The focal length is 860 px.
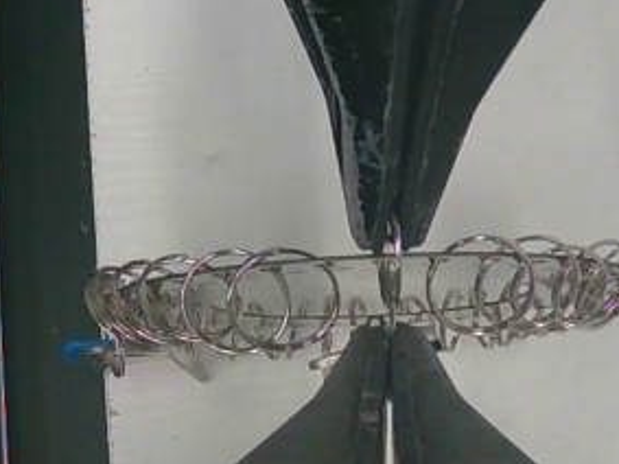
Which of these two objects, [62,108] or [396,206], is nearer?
[396,206]

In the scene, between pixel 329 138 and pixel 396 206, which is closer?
pixel 396 206

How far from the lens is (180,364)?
30.7 centimetres

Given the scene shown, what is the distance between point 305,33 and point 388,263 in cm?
5.5

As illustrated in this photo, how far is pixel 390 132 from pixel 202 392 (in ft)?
0.635

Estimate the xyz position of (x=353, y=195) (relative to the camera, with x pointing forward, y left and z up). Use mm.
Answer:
(151, -8, 6)

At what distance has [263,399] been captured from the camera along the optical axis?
12.14 inches

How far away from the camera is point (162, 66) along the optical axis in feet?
1.091

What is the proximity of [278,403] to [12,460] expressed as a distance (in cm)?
9.2

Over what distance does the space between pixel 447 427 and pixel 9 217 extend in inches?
9.98

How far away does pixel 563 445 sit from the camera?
0.315m

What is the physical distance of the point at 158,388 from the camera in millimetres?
306

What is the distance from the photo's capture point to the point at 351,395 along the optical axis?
109 mm

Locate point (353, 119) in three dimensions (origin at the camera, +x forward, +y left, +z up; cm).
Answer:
(13.2, -0.7, 1.7)

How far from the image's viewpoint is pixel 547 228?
0.332 metres

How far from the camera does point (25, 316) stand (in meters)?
0.310

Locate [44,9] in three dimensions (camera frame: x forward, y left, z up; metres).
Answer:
(0.334, 0.099, 0.084)

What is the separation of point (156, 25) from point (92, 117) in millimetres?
44

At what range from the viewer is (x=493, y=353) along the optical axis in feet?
1.049

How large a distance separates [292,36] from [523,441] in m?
0.180
